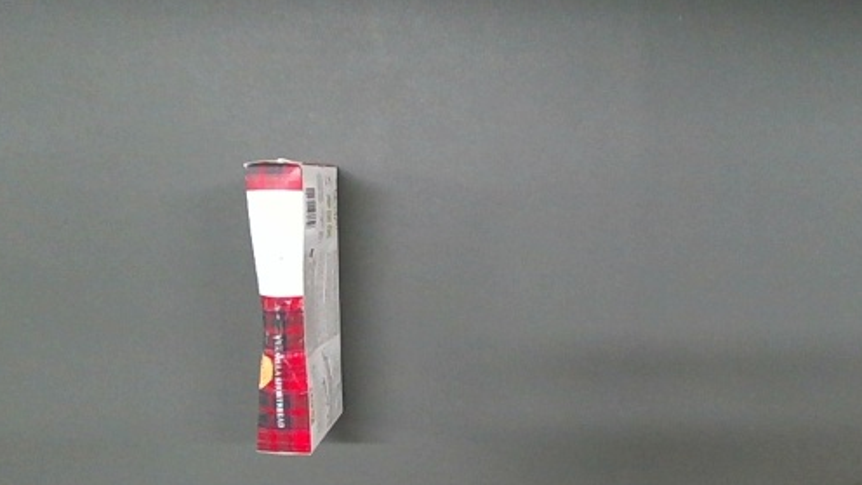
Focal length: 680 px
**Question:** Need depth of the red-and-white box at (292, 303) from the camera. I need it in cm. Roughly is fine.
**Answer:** I'd say 45 centimeters.

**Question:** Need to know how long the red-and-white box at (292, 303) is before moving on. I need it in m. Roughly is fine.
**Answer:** Approximately 0.21 meters.

